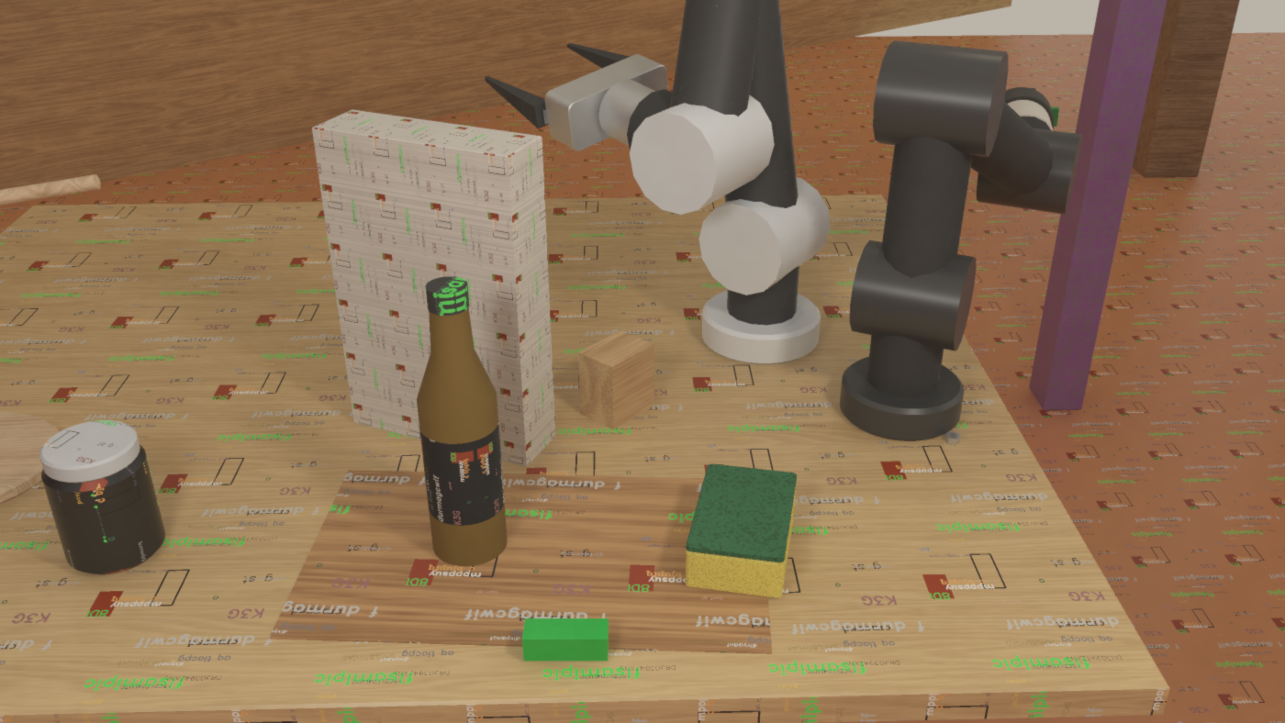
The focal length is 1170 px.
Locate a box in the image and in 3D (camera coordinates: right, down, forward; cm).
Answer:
(425, 230), at (-18.1, -10.9, 97.4)

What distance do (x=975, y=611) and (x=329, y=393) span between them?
0.65 metres

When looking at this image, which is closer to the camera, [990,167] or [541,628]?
[541,628]

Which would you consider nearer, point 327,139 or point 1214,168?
point 327,139

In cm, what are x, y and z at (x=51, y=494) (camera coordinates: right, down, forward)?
(-44.6, 10.1, 88.1)

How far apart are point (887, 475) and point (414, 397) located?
432 millimetres

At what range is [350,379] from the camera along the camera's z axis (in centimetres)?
109.0

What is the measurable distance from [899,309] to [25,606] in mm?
748

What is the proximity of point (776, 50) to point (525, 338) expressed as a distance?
37.6 centimetres

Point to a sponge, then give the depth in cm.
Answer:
(742, 530), 89.5 cm

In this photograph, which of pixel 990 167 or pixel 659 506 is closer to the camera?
pixel 659 506

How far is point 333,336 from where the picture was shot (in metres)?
1.27

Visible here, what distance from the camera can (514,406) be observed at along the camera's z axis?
1.02 m

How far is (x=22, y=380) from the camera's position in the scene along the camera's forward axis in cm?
118.8

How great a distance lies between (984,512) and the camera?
3.235 ft

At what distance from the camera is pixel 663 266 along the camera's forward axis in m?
1.43

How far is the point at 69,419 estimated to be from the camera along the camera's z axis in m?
1.12

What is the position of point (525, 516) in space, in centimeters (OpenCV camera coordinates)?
(-9.8, 13.0, 98.1)

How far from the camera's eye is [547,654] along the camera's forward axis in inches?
32.55
